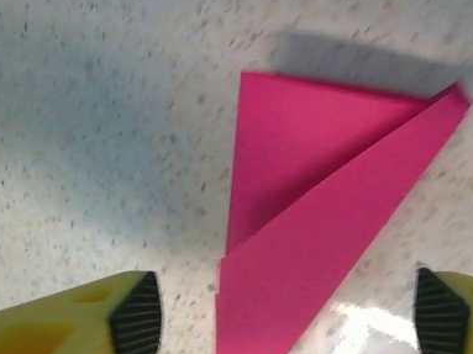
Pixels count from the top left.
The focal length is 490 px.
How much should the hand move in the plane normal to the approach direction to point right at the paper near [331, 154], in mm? right by 17mm, then down by 23mm
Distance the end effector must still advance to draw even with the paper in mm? approximately 92mm
